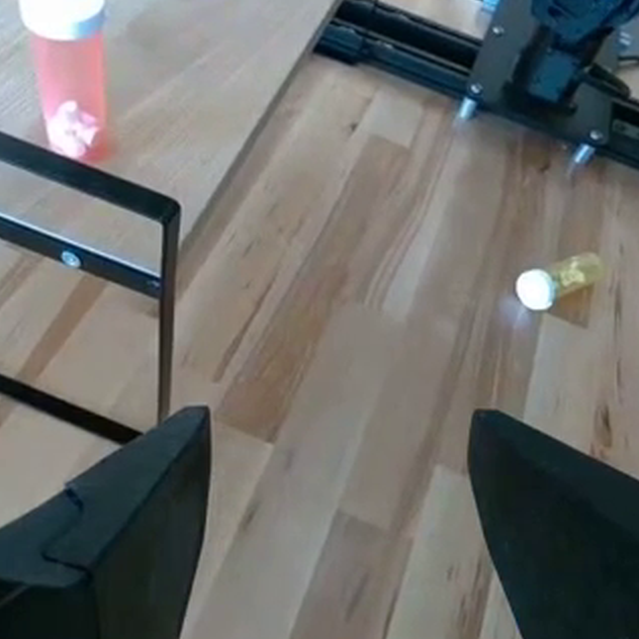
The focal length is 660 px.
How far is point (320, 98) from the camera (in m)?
0.545
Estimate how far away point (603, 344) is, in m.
0.444
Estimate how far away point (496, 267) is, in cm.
46.8
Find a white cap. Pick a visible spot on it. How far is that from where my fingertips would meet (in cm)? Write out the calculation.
Where the fingertips would meet: at (353, 441), depth: about 11.0 cm
White cap: at (61, 1), depth: about 21.1 cm
Forward = object depth - fingertip depth = 21.1 - 11.0 = 10.1 cm
Right of the fingertips: about -8.5 cm
Down from the fingertips: about -12.5 cm
Total distance = sqrt(forward^2 + right^2 + down^2) = sqrt(10.1^2 + (-8.5)^2 + (-12.5)^2) = 18.2 cm
